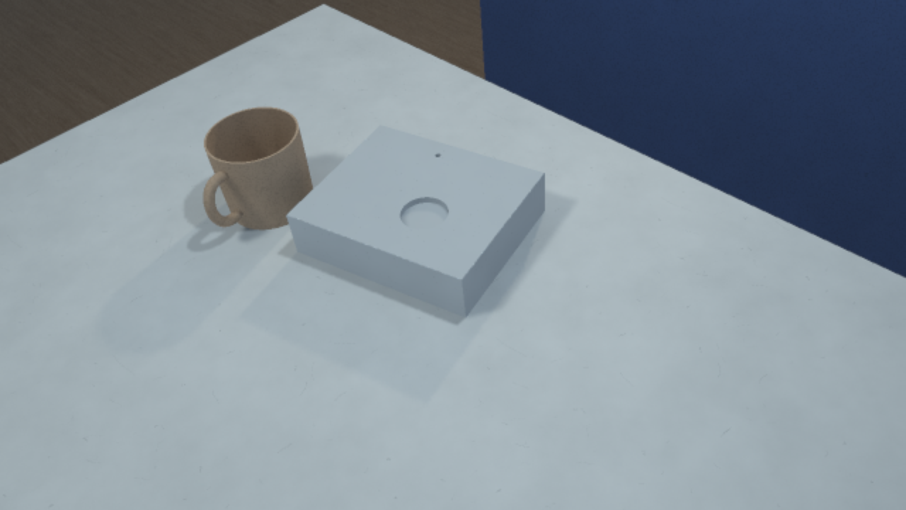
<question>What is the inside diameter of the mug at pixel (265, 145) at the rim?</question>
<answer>3 inches.</answer>
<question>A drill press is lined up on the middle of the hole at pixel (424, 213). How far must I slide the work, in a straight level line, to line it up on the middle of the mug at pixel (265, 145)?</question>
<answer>7 inches.</answer>
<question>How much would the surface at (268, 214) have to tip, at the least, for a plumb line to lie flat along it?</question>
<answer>2°.</answer>
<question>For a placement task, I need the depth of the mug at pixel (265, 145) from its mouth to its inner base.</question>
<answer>3 inches.</answer>
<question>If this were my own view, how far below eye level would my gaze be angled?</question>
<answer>44°.</answer>
